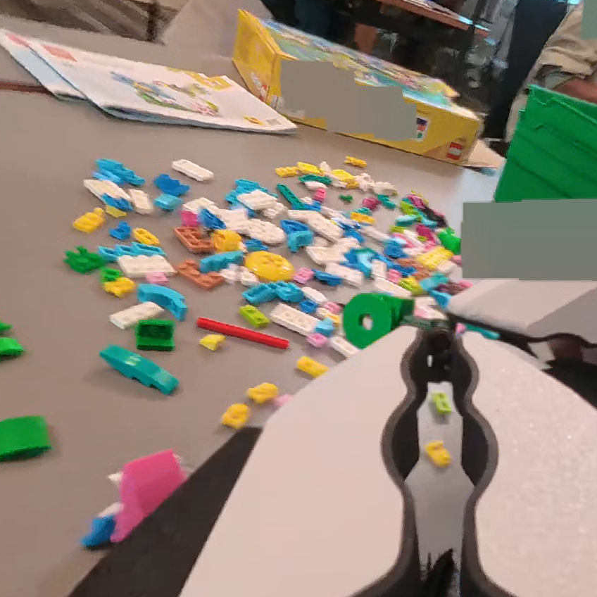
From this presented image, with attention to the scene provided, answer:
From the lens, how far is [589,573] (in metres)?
0.061

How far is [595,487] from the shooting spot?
73mm

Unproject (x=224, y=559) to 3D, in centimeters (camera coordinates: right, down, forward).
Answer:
(-0.9, 3.4, 7.3)

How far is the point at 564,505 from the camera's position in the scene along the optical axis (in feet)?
0.233

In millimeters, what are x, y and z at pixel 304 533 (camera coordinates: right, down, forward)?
(1, 32, 75)

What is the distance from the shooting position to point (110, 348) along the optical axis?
0.272 metres

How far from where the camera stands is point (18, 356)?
0.877 ft

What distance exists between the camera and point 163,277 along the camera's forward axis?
1.112 ft

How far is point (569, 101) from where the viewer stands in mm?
634

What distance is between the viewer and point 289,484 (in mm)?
84

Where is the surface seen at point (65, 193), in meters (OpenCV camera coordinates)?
(-0.132, -0.057, 0.399)

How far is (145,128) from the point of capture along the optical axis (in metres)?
0.529
